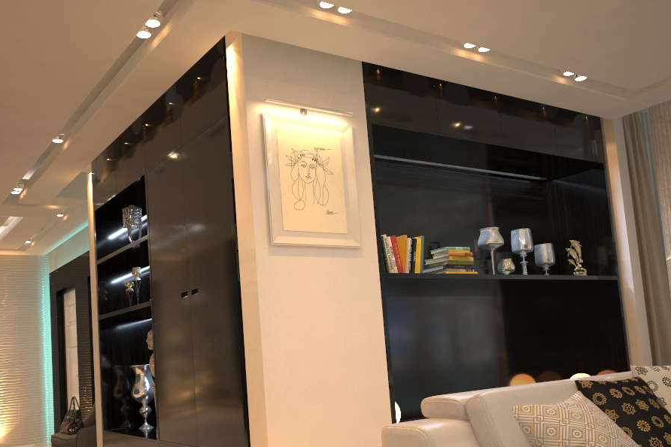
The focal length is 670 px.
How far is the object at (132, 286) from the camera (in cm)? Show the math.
Endpoints: (134, 266), (131, 306)
Real size ≈ 32.3 cm
Size in pixels = √((134 − 131)² + (306 − 266)²) = 40 px
Distance = focal length × real size ÷ size in pixels = 670 × 32.3 ÷ 40 = 541.0 cm
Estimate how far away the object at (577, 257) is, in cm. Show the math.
Endpoints: (571, 239), (579, 275)
Real size ≈ 28.3 cm
Size in pixels = √((579 − 571)² + (275 − 239)²) = 37 px
Distance = focal length × real size ÷ size in pixels = 670 × 28.3 ÷ 37 = 512.5 cm
